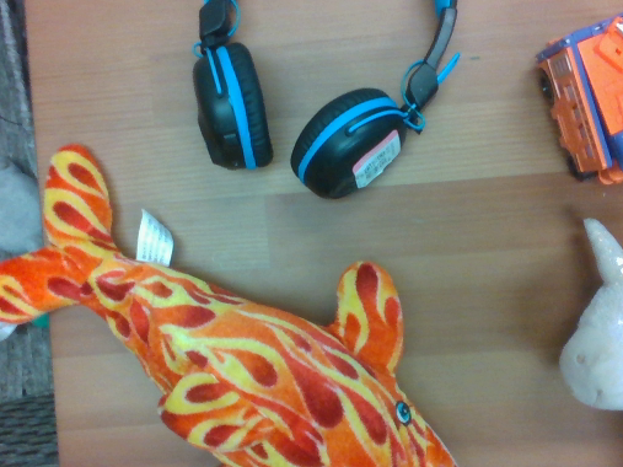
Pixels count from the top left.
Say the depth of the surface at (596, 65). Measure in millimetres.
Around 368 millimeters
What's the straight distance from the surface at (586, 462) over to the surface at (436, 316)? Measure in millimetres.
Around 116 millimeters
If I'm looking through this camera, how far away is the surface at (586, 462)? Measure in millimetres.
Around 417 millimeters
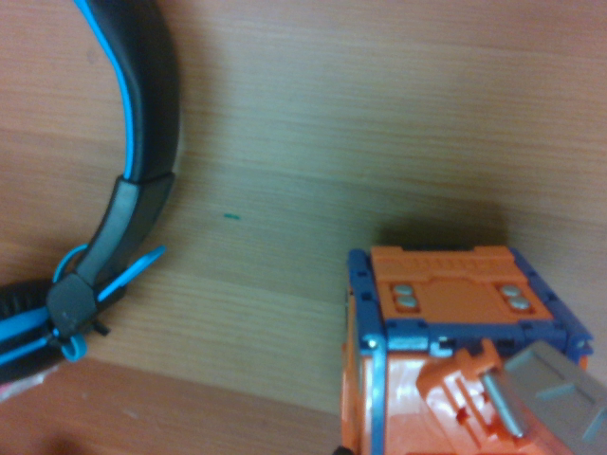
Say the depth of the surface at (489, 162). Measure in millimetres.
Around 148 millimeters
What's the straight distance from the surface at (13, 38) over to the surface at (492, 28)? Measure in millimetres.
Around 132 millimeters
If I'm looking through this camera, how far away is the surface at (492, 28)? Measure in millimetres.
Around 136 millimeters
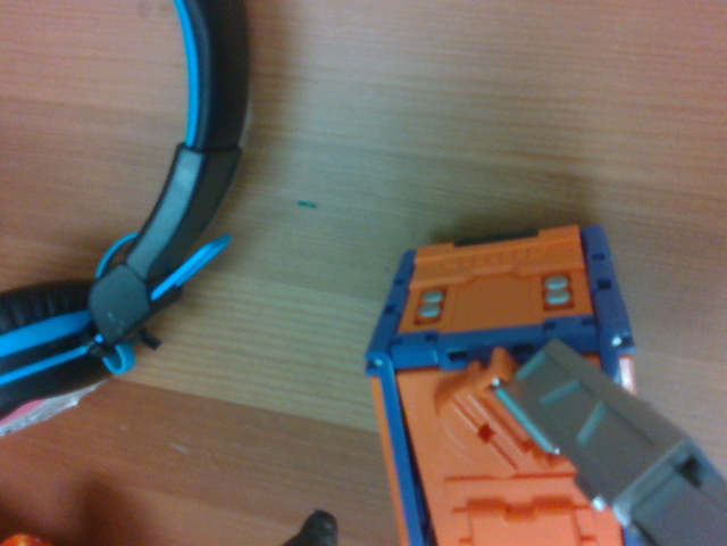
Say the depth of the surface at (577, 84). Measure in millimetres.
Around 151 millimeters
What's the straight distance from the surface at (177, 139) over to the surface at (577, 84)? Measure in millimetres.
Around 99 millimeters
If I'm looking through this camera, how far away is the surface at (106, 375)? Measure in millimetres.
Around 187 millimeters
